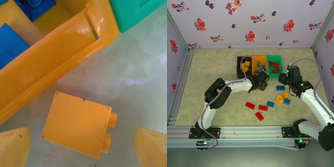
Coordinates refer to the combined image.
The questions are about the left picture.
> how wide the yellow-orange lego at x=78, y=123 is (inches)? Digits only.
1.5
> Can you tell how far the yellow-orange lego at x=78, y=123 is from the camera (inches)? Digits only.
3.4
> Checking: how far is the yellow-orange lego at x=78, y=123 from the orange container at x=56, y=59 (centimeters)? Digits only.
4.3
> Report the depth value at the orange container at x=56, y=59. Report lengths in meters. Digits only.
0.089
